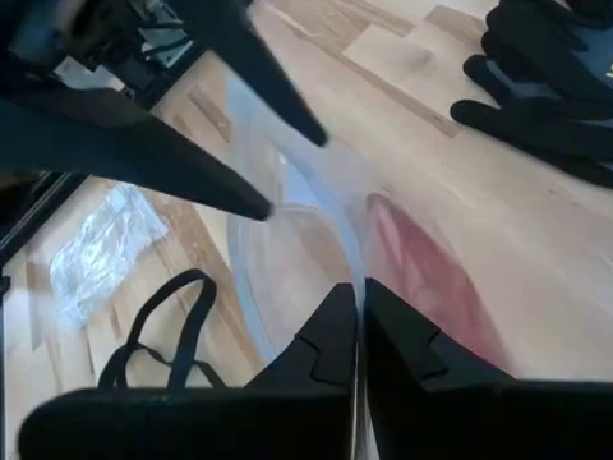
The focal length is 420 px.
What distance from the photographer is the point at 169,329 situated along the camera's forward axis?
1.266 feet

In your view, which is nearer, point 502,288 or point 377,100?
point 502,288

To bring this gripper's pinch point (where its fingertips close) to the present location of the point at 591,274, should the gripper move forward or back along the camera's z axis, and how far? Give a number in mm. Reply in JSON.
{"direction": "forward", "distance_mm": 119}

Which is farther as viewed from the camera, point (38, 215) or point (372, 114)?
point (38, 215)

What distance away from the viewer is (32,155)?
11.0 cm

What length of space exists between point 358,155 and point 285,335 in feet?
0.53

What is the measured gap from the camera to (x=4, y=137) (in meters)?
0.11

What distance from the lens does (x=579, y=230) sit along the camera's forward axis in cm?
24.1

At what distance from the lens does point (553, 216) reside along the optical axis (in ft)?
0.82

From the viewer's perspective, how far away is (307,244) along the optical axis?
31.7cm

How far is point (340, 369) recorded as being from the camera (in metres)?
0.06

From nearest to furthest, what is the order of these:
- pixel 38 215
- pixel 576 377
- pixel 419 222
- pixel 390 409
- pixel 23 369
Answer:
pixel 390 409
pixel 576 377
pixel 419 222
pixel 23 369
pixel 38 215

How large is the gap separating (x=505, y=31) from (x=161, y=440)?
1.125 feet

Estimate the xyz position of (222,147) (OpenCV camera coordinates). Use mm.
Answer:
(-92, -91, 462)

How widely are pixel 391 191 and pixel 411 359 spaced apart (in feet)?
0.88

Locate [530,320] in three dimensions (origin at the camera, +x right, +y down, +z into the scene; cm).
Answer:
(12.8, 5.2, 23.4)

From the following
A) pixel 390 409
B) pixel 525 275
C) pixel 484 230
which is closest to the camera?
pixel 390 409

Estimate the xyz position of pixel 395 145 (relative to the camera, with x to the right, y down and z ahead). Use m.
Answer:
(0.073, -0.069, 0.339)

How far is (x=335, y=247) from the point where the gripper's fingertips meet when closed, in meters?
0.20

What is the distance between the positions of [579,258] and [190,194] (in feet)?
0.73

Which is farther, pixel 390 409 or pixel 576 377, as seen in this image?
pixel 576 377

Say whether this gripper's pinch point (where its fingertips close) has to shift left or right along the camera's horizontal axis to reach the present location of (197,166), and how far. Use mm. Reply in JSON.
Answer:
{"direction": "left", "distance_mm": 45}

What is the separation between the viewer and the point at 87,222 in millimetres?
549

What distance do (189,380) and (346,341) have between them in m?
0.31

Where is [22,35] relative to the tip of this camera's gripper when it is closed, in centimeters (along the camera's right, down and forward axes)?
(-9.2, -7.3, 0.7)

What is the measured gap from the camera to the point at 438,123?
326mm

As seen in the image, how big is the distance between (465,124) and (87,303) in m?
0.43
